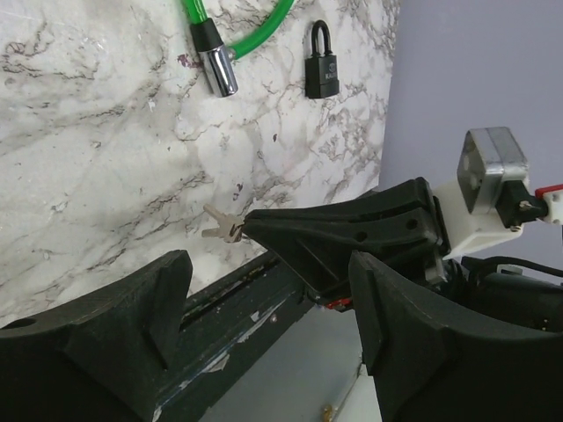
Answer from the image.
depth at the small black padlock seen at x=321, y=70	41.8 centimeters
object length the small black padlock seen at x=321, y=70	9.2 centimeters
